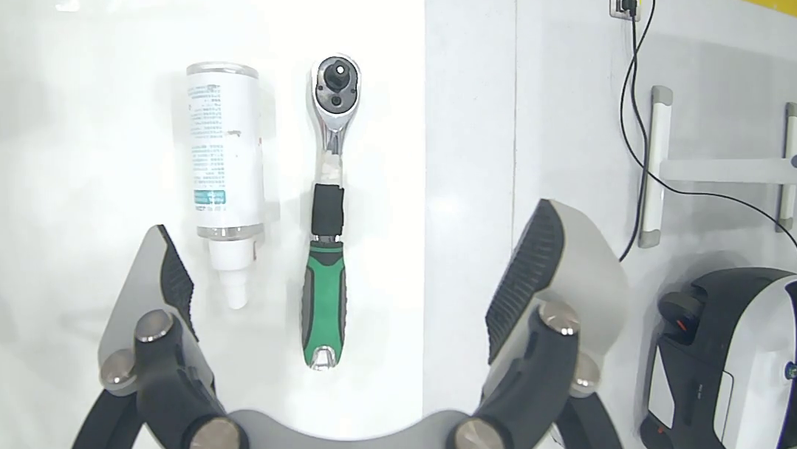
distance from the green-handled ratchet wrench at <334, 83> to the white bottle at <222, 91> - 0.068 meters
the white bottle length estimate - 0.148 meters
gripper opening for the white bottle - 0.038 meters
